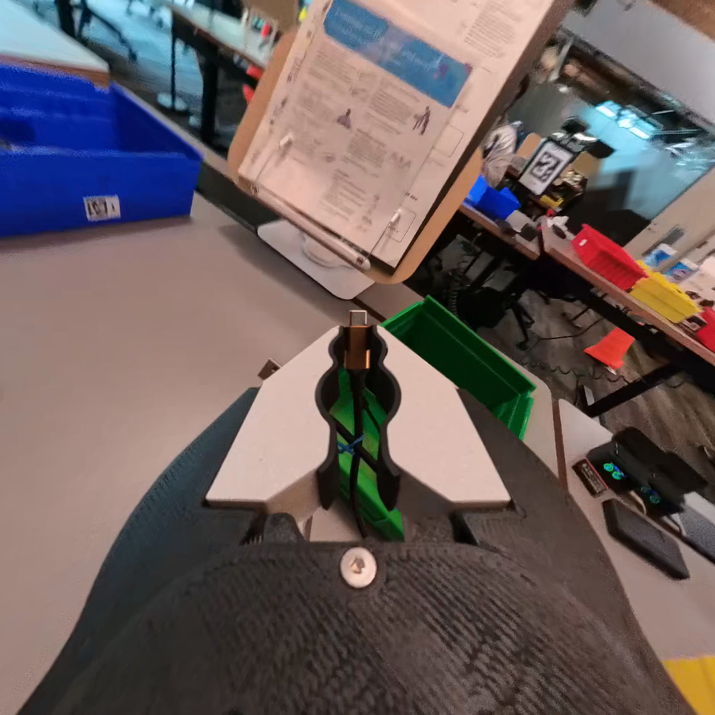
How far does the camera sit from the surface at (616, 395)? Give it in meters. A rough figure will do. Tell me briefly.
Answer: Approximately 2.01 m.
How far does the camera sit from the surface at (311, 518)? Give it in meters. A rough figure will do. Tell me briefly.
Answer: Approximately 0.30 m.
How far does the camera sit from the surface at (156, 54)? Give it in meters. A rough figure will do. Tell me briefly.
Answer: Approximately 3.11 m.
